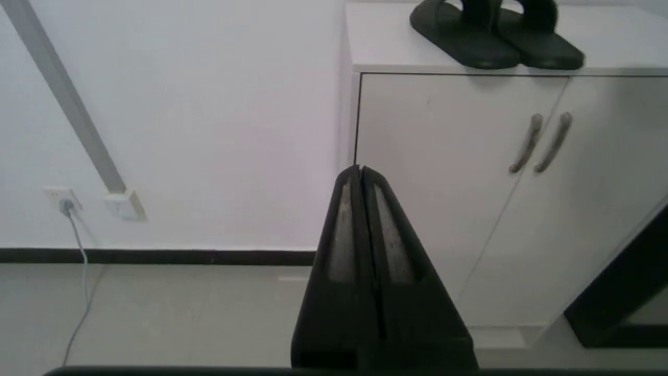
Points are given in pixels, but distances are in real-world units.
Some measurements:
The point at (211, 230) lies at a distance from the point at (84, 32) of about 497 millimetres.
Looking through the camera, the point at (211, 230) is about 885 millimetres away.
From the camera's viewpoint, the farther of the point at (457, 204) and the point at (104, 306) is the point at (104, 306).
In camera coordinates, the point at (84, 32) has a depth of 571 millimetres.
The point at (287, 106) sits 660 millimetres from the camera.
Between the point at (616, 184) and the point at (164, 272), the one that lies farther from the camera is the point at (164, 272).
The straight-line distance between the point at (287, 106) and the point at (457, 204) is 368 millimetres.
